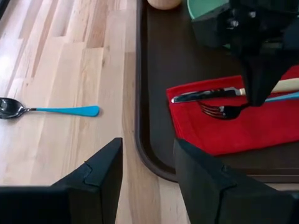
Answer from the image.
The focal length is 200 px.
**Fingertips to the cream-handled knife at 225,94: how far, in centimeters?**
24.6 cm

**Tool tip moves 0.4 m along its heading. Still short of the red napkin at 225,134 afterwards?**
no

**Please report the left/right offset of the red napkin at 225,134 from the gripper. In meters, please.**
right 0.119 m

